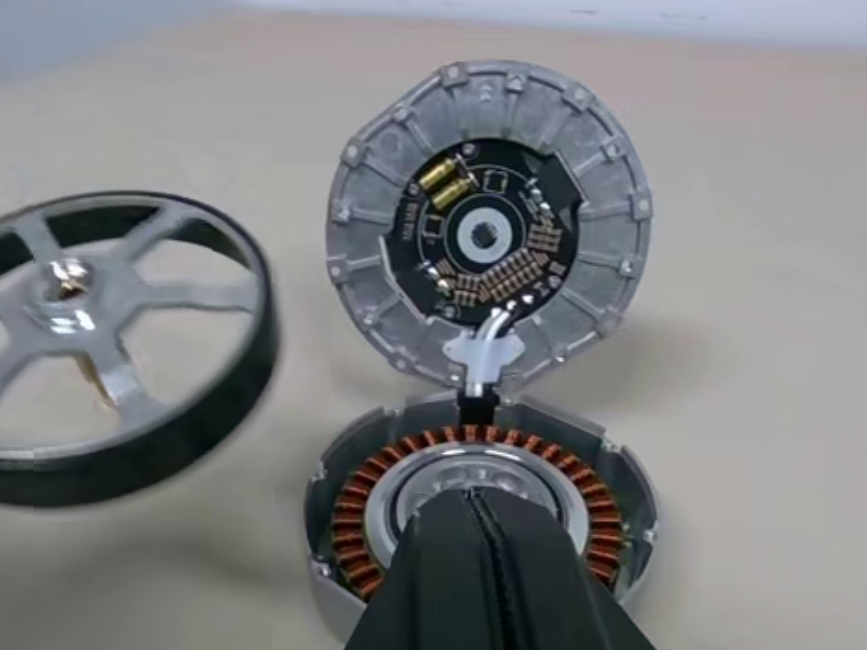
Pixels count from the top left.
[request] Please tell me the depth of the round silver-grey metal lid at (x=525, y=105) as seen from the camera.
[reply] Approximately 19.4 cm.
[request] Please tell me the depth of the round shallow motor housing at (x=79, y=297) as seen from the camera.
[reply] Approximately 15.2 cm.
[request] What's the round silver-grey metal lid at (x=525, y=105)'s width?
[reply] Something like 9.0 cm.
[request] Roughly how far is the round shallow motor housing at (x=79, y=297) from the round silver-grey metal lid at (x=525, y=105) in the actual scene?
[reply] ~12.5 cm
